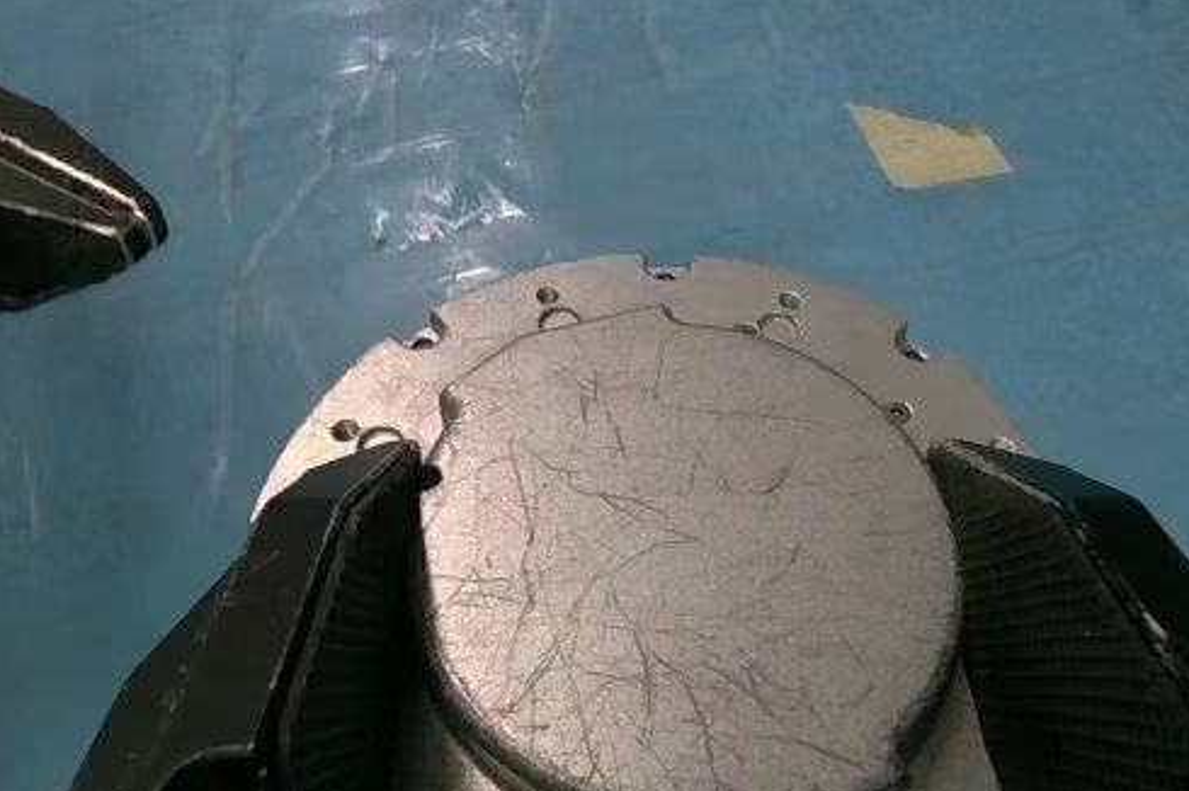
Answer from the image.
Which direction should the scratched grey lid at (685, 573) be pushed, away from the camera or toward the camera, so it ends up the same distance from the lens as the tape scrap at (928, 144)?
Away from the camera.
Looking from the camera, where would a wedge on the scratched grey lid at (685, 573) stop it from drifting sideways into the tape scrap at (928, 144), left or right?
Right.
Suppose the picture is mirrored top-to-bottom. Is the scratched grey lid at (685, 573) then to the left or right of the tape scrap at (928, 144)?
Left.
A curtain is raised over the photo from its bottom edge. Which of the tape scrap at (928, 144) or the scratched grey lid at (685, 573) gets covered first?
The scratched grey lid.
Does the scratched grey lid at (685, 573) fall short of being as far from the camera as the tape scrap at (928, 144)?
Yes.
